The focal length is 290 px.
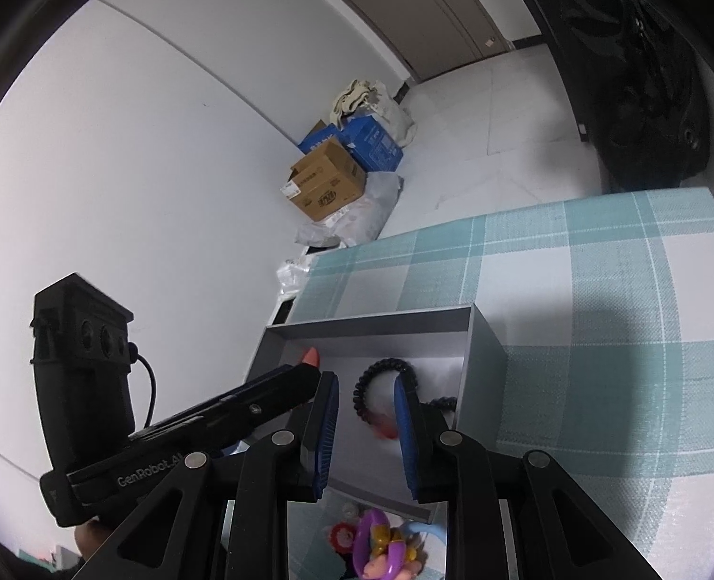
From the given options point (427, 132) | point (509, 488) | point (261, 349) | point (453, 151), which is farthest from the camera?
point (427, 132)

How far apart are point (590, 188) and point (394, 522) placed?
888mm

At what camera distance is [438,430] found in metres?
0.079

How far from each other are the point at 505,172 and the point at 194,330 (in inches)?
47.90

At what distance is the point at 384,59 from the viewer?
1.806m

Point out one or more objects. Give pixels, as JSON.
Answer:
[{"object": "black coiled band", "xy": [382, 367]}]

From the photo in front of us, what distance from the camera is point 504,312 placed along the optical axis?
177mm

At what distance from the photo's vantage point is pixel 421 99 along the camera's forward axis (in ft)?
5.586

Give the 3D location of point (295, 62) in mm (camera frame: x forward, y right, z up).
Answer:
(1230, -349, 1265)

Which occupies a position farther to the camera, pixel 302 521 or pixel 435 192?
pixel 435 192

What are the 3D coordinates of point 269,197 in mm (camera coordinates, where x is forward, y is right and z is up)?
(1149, -369, 392)

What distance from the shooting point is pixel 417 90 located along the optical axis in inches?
73.37

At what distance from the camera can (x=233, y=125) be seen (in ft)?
3.340

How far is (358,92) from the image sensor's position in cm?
113.6

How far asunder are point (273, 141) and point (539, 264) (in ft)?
4.205

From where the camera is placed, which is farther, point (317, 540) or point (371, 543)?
point (317, 540)

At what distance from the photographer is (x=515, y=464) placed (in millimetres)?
62

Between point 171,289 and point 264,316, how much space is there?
39.4 cm
